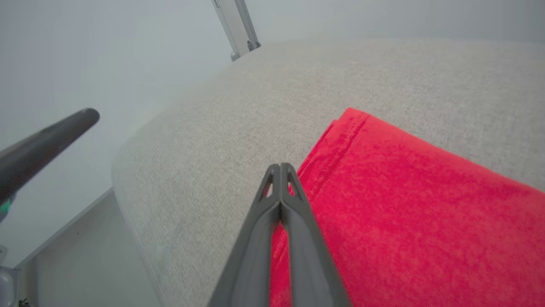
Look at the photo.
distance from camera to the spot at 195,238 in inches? 8.2
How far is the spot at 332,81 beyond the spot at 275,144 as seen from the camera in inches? 2.9
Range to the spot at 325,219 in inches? 5.5
